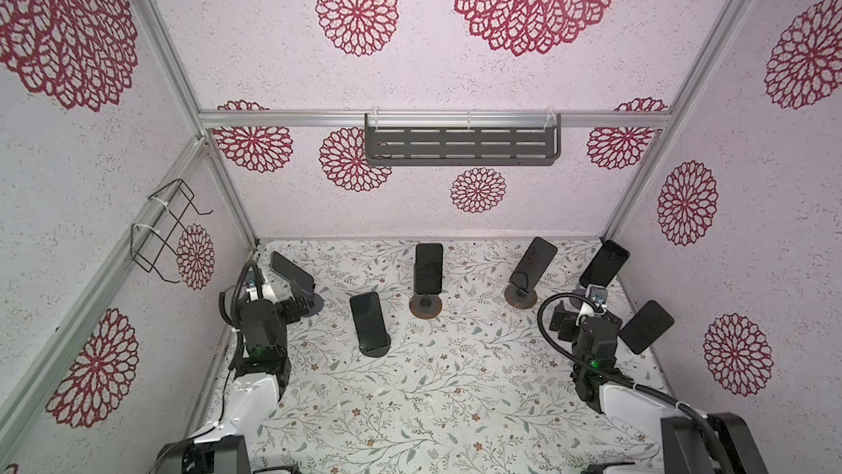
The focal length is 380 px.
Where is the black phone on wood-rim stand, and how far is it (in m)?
(530, 270), 1.023 m
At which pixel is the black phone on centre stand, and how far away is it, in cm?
(427, 274), 99.8 cm
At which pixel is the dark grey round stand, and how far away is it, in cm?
(376, 345), 93.3 cm
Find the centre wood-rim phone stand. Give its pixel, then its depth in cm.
(423, 306), 106.3 cm
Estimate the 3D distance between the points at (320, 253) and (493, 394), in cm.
67.9
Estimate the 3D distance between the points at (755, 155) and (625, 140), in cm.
32.4
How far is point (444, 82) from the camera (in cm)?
90.0
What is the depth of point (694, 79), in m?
0.865
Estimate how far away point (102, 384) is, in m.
0.681
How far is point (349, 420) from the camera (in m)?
0.872
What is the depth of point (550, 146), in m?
0.952
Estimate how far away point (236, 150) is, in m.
1.026
